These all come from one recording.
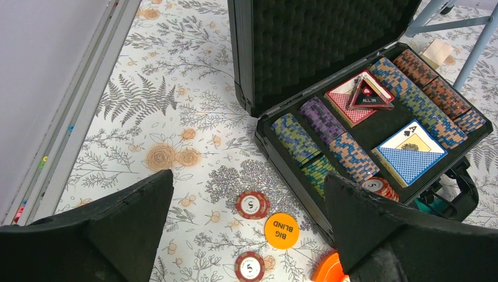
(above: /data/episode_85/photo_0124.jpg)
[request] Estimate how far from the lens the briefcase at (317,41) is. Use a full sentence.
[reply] The briefcase at (317,41) sits 35.2 cm from the camera.
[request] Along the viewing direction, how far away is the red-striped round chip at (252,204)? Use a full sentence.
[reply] The red-striped round chip at (252,204) sits 36.1 cm from the camera.
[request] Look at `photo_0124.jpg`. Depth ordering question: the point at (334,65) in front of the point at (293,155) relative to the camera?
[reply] no
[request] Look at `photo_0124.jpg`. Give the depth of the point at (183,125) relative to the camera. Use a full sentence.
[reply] The point at (183,125) is at a depth of 40.3 cm.
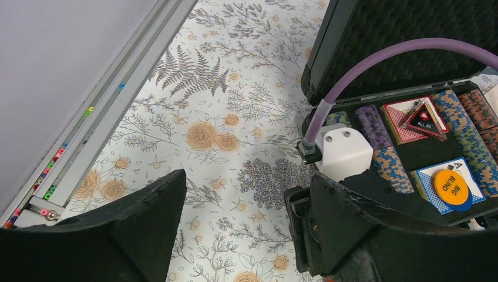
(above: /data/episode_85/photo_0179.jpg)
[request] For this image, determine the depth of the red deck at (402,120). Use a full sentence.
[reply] The red deck at (402,120) appears at a camera distance of 38.3 cm.
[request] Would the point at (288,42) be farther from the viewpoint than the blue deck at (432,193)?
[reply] yes
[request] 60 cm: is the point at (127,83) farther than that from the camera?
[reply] no
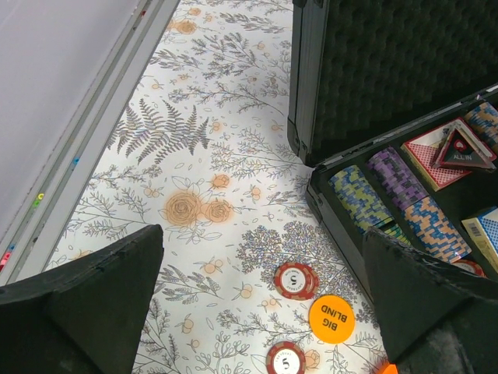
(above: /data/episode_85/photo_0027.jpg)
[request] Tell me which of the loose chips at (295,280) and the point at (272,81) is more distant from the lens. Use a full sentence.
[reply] Looking at the loose chips at (295,280) and the point at (272,81), the one further back is the point at (272,81).
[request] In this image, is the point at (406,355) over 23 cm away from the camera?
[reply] no
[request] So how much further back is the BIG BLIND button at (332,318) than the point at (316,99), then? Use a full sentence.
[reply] The front-to-back separation from the point at (316,99) back to the BIG BLIND button at (332,318) is 6.3 cm.
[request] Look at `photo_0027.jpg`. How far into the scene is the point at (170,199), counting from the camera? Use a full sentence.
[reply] Seen from the camera, the point at (170,199) lies at a depth of 40.2 cm.
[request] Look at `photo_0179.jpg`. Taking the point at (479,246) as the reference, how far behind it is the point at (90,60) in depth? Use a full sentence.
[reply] Along the optical axis, the point at (90,60) lies beyond the point at (479,246) by 35.6 cm.
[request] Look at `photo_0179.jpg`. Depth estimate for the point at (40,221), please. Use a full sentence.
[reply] In camera coordinates, the point at (40,221) has a depth of 33.2 cm.
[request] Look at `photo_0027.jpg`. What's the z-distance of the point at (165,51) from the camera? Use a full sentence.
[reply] The distance from the camera to the point at (165,51) is 50.2 cm.
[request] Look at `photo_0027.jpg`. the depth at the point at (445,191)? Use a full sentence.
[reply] The camera's distance to the point at (445,191) comes out to 35.9 cm.
